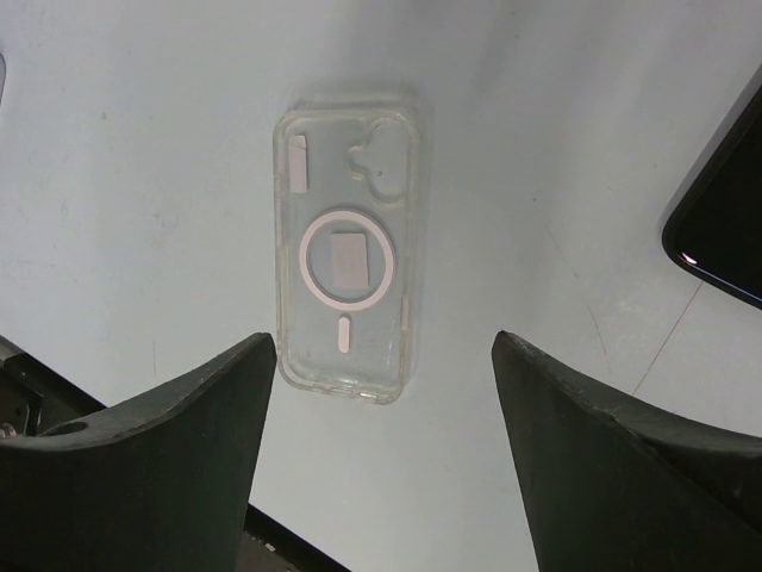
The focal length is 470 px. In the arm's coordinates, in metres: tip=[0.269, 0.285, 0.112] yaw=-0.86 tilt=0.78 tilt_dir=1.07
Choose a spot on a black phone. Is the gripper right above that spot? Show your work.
Black phone: pixel (712, 231)
Going straight down, the gripper lands at: (442, 284)
Gap right in the picture ≈ 0.116 m
Gap up in the picture ≈ 0.028 m
Picture right, in the arm's axes = (cos(yaw), sin(yaw)) = (cos(-0.86), sin(-0.86)) = (0.652, -0.758)
Picture up, in the arm's axes = (-sin(yaw), cos(yaw)) = (0.758, 0.652)
Move = gap right × picture right + gap up × picture up = 0.116 × (0.652, -0.758) + 0.028 × (0.758, 0.652) = (0.097, -0.070) m
New position = tip + move = (0.269, 0.285) + (0.097, -0.070) = (0.366, 0.215) m
Distance to move = √(0.097² + (-0.070)²) = 0.120 m
Lined up (within 0.02 m)? 0.120 ≥ 0.02, so no
